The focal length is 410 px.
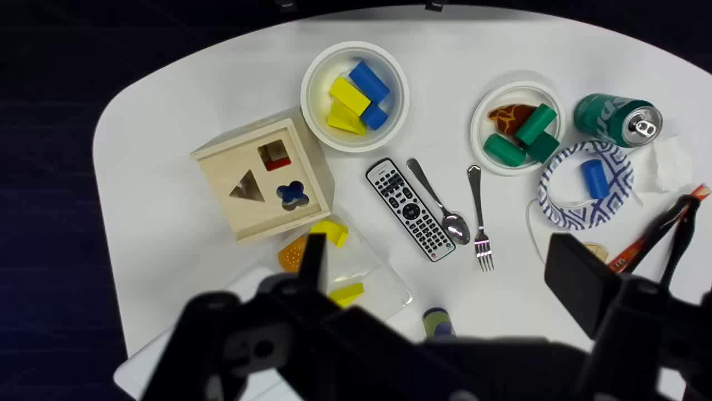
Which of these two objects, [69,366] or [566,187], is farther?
[69,366]

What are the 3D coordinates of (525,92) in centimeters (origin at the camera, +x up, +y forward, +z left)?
(17.1, 64.2, -26.1)

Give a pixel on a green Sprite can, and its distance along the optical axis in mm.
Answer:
(609, 117), 572 mm

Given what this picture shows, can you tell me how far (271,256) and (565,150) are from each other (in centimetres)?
53.2

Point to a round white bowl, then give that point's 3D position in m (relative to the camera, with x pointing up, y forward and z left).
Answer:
[316,98], at (0.154, 0.614, 0.064)

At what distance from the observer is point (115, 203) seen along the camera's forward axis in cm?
69.2

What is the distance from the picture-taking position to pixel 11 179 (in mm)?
1435

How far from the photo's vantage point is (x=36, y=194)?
145.7cm

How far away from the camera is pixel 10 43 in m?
1.292

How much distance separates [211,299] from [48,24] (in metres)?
1.603

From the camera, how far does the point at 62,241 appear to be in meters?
1.519

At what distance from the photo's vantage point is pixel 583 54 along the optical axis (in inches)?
24.75

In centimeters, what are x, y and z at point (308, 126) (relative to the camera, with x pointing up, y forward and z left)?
(11.1, 60.8, 7.6)

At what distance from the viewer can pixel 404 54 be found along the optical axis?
622mm

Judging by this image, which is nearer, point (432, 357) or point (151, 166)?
point (432, 357)

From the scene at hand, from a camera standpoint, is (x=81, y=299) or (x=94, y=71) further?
(x=81, y=299)

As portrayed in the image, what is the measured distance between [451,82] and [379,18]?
0.146 meters

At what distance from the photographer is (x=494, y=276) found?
0.760 m

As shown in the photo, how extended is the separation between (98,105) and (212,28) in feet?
1.539

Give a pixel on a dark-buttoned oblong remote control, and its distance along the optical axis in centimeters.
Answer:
[411,210], 69.3 centimeters
